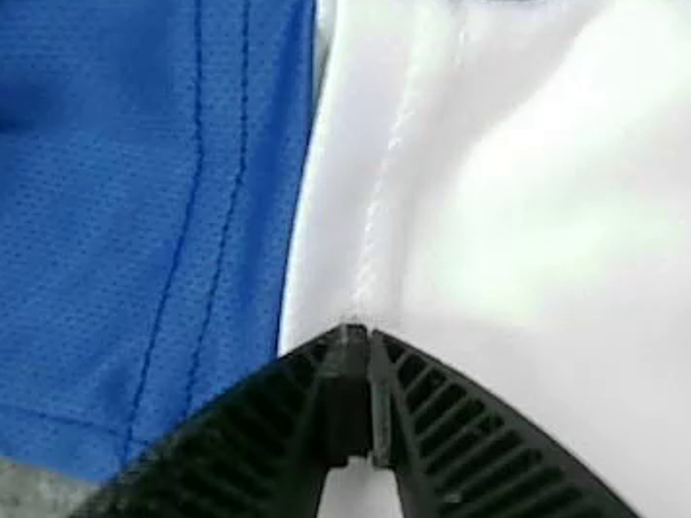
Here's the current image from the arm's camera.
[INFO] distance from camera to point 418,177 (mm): 125
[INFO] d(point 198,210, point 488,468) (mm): 56
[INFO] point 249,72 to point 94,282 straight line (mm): 38
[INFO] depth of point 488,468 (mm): 97
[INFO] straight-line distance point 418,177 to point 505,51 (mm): 22
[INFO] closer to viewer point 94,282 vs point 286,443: point 286,443
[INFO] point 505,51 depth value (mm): 121
